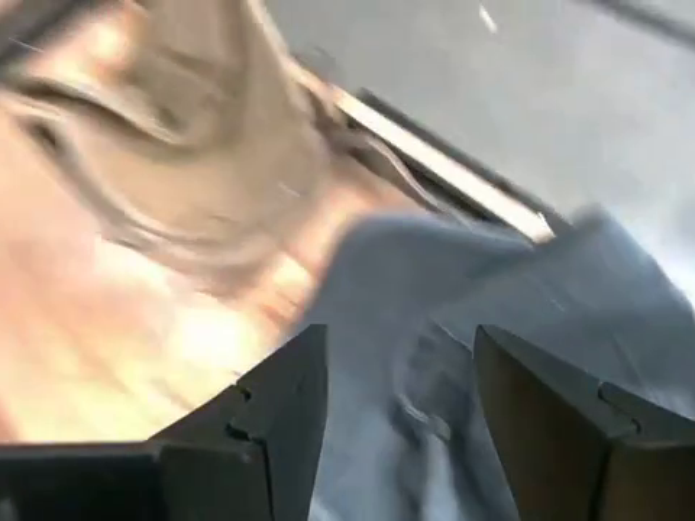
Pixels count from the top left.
camera depth of the point at (217, 294): 13.7 inches.
the point at (312, 430) ↔ the point at (217, 294) distance: 11.0 inches.
camera range to the point at (443, 443): 9.8 inches.
closer to viewer the point at (424, 143) vs the point at (312, 430): The point at (312, 430).
depth of the point at (87, 345): 13.8 inches.
the point at (241, 142) z-depth: 13.2 inches.
